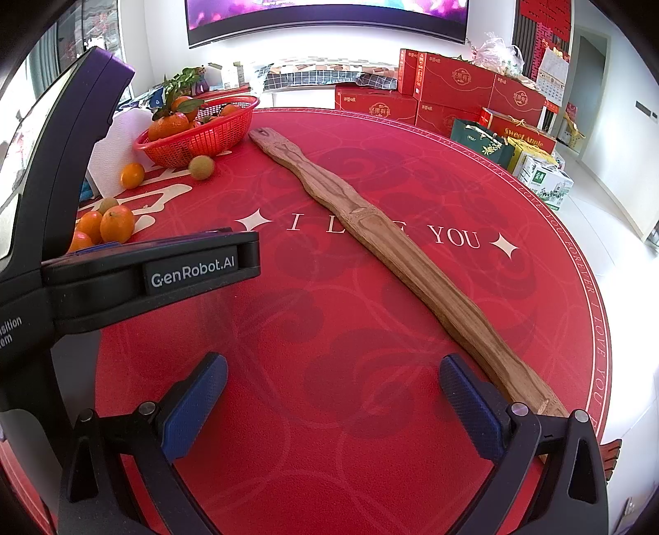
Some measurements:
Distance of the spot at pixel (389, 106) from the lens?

105.5 centimetres.

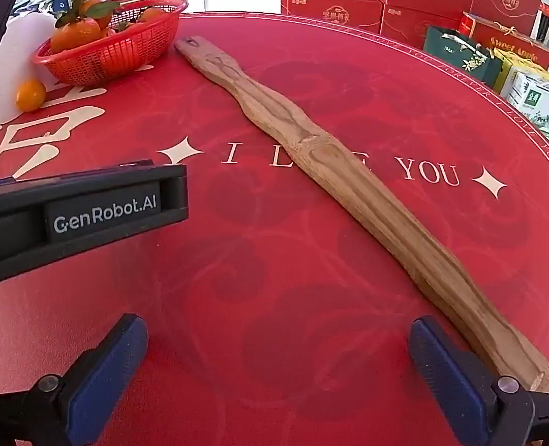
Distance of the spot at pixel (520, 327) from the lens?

10.8 centimetres.

